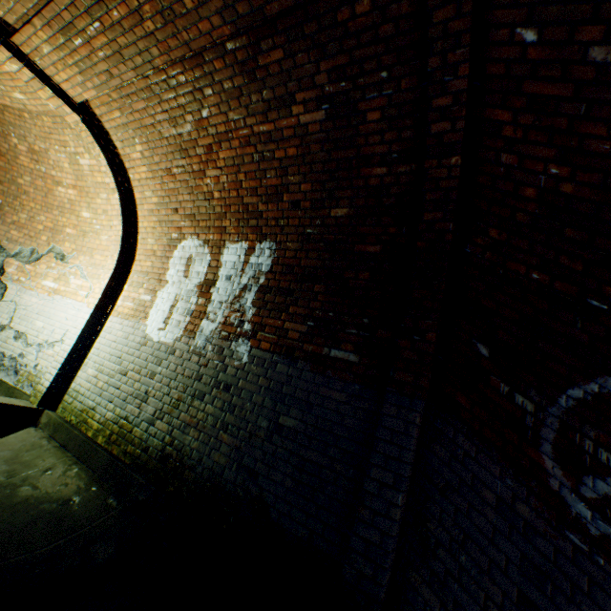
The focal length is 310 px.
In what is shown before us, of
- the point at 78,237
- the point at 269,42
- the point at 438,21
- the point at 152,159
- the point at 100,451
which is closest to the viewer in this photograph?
the point at 438,21

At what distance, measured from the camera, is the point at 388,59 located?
8.22 ft

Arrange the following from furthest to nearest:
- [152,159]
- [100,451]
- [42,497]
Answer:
[152,159], [100,451], [42,497]

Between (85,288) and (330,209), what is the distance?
4904 mm

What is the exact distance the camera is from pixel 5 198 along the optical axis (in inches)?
240

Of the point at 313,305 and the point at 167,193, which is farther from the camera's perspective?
the point at 167,193

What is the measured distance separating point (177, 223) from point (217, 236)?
2.96 feet

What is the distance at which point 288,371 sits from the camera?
3.14 m

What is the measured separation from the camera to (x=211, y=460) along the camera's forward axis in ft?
10.1

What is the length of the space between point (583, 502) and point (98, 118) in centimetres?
677

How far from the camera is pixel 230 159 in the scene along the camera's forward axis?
3.82 metres

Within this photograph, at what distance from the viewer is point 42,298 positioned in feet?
19.0

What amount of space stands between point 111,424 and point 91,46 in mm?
4429

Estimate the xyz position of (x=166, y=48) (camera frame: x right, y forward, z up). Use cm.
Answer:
(-142, 312, 263)

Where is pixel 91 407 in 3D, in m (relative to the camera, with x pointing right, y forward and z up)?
(-2.96, 4.21, -1.40)

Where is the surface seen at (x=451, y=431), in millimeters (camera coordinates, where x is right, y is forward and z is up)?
(1106, 2320, -954)

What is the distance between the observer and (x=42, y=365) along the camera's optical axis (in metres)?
5.13

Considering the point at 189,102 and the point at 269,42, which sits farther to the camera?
the point at 189,102

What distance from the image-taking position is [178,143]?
4.12 metres

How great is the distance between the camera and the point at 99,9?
117 inches

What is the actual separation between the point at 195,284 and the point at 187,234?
821 mm

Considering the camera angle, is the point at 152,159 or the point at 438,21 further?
the point at 152,159

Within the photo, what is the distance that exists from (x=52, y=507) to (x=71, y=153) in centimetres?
548
